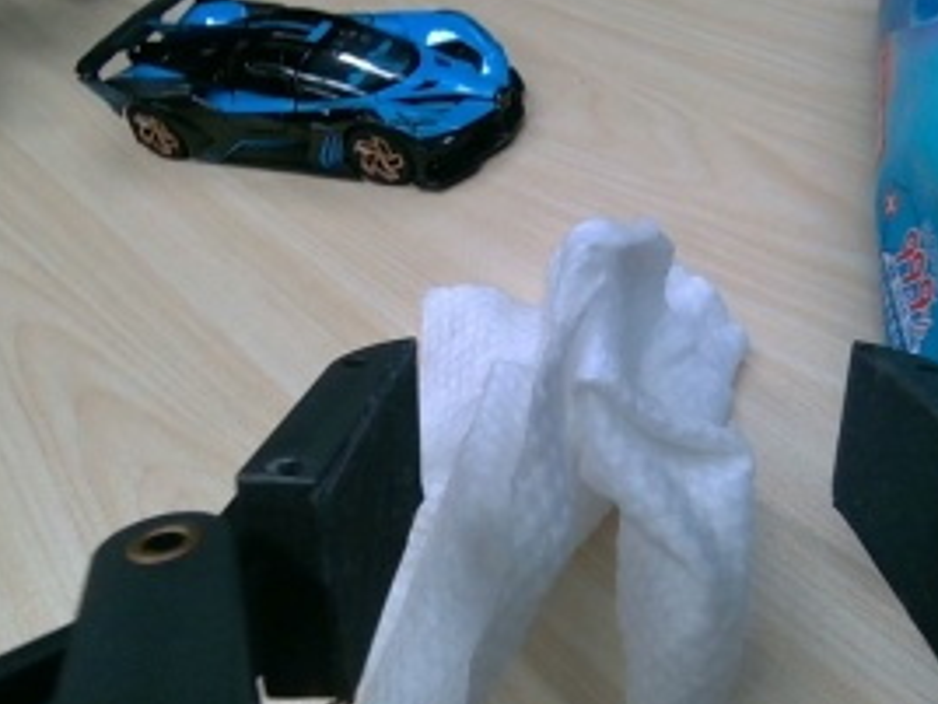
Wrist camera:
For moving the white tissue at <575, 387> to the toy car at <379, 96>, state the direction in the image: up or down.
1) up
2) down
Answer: 1
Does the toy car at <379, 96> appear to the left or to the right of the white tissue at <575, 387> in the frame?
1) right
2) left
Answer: 2
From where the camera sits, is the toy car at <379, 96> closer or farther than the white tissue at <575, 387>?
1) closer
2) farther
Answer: 2
